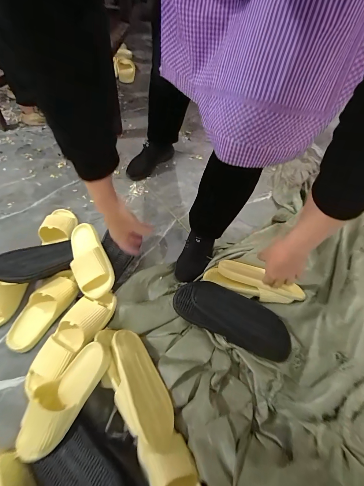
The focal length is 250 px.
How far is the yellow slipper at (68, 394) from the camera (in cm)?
51.2
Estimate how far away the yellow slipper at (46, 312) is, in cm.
68.2
